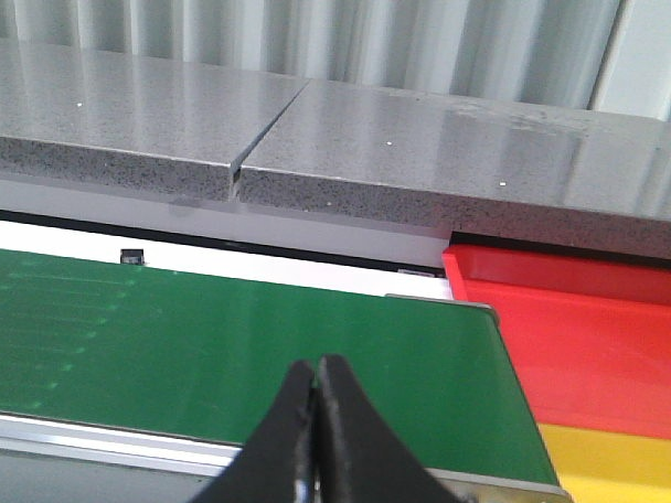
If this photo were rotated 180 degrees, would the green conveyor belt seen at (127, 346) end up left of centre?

No.

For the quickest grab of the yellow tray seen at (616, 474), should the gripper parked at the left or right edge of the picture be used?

Right.

